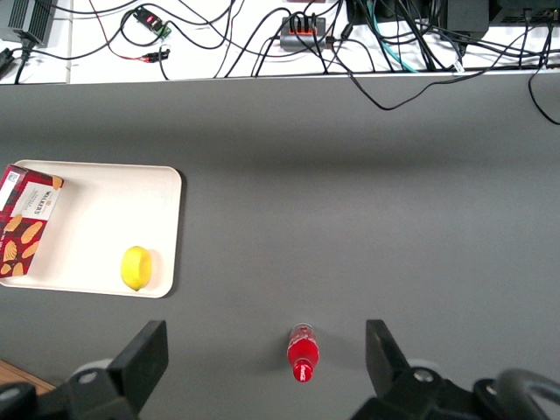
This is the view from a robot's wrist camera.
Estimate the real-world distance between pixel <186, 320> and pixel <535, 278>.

0.690 m

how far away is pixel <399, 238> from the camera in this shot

0.674 m

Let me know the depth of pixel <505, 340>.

0.639 m

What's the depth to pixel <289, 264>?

0.678 m

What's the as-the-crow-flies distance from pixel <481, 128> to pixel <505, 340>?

0.425 m

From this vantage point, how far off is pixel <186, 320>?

0.672 m

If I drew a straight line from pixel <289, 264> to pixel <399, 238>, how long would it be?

0.227 m

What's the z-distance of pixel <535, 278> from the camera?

0.651 m

